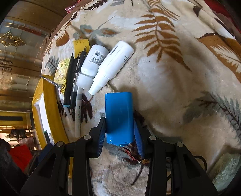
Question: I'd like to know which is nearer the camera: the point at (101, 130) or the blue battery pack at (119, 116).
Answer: It's the point at (101, 130).

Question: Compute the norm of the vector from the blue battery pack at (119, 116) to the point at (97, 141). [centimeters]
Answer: Around 4.5 cm.

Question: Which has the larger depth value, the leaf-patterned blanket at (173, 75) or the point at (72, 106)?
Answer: The point at (72, 106) is more distant.

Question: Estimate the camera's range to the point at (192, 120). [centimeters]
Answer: It's 8.8 cm away.

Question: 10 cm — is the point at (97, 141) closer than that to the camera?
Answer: Yes

